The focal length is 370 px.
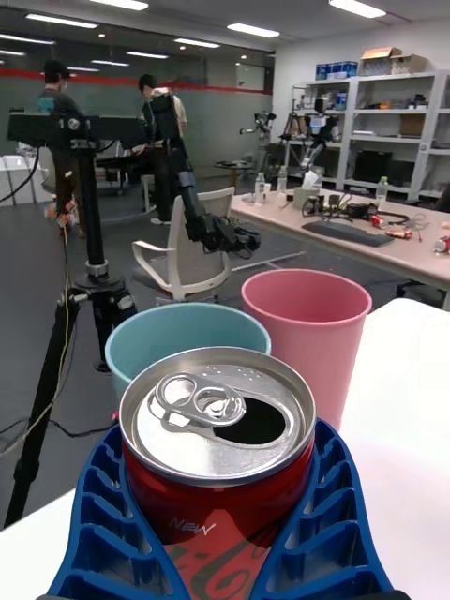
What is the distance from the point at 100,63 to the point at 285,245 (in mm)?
4912

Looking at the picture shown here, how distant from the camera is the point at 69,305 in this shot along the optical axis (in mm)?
720

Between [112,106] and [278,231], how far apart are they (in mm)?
5835

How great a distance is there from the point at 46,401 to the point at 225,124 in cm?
776.5

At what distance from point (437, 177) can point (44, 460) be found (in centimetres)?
713.7

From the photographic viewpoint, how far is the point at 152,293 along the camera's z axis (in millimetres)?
2974

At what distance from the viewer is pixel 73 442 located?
5.264 feet

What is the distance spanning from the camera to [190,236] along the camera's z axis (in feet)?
2.251

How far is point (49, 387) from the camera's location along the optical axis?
2.496 ft

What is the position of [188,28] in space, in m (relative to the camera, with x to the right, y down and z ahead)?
(-0.610, -4.873, 6.509)

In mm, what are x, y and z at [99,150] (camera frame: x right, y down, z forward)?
(-218, -267, 648)

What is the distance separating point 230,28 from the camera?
673.5 centimetres

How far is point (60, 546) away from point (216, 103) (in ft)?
26.487

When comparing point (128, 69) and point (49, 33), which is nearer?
point (49, 33)

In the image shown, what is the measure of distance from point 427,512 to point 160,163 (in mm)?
4342

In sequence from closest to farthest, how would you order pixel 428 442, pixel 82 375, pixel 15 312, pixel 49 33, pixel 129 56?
1. pixel 428 442
2. pixel 82 375
3. pixel 15 312
4. pixel 49 33
5. pixel 129 56

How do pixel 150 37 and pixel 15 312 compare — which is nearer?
pixel 15 312

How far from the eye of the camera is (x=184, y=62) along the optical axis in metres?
6.814

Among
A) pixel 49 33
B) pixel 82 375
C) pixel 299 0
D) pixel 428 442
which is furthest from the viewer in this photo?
pixel 49 33

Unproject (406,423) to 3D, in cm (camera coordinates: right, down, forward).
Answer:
(28.6, 19.0, 57.1)

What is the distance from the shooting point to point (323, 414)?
18.81 inches

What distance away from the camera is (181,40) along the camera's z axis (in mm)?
6691

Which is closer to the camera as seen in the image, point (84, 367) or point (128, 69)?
point (84, 367)
